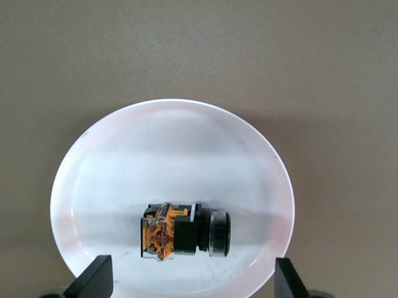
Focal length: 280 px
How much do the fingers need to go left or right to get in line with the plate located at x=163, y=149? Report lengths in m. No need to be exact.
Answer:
left by 0.03 metres
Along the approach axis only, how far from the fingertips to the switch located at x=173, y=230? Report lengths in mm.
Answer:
40 millimetres
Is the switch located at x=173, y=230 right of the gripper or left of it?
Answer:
left
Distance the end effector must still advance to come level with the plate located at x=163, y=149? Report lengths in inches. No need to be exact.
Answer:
2 inches
